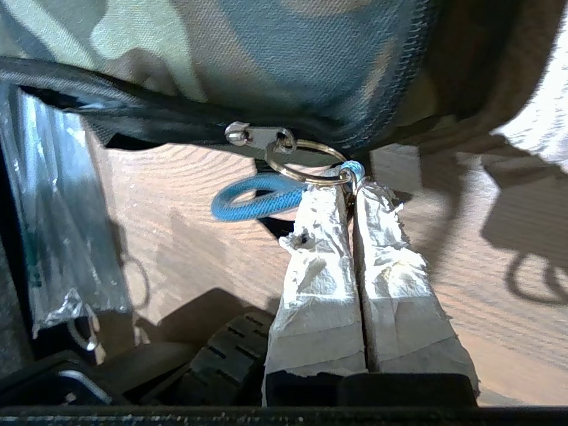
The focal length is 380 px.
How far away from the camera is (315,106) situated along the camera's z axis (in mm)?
145

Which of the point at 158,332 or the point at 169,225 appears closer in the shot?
the point at 169,225

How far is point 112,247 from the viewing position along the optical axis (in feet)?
2.002

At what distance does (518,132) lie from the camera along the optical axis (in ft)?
0.786

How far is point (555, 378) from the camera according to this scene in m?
0.268

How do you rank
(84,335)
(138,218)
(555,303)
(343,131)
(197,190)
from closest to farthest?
1. (343,131)
2. (555,303)
3. (197,190)
4. (138,218)
5. (84,335)

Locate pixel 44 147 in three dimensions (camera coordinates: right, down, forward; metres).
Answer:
(-0.331, -0.092, 0.557)

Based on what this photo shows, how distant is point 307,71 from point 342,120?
2.2cm

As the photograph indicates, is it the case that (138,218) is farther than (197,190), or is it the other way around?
(138,218)

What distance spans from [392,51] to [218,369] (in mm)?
293

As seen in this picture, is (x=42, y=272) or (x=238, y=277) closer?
(x=238, y=277)

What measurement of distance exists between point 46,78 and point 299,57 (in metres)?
0.155

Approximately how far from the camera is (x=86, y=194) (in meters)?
0.580

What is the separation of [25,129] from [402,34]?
22.87 inches

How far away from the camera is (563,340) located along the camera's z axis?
0.257 m

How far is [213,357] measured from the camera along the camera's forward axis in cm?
33.8

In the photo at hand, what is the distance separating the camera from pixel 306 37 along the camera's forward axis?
13.3 cm

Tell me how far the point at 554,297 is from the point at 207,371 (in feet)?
0.906

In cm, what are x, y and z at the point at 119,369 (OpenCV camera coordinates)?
(-18.1, 17.3, 43.5)

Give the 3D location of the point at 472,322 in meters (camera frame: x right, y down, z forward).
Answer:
(0.152, 0.089, 0.295)

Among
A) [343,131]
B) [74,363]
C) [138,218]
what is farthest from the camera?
[138,218]

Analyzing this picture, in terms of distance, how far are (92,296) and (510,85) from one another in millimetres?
634

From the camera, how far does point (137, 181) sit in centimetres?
52.4
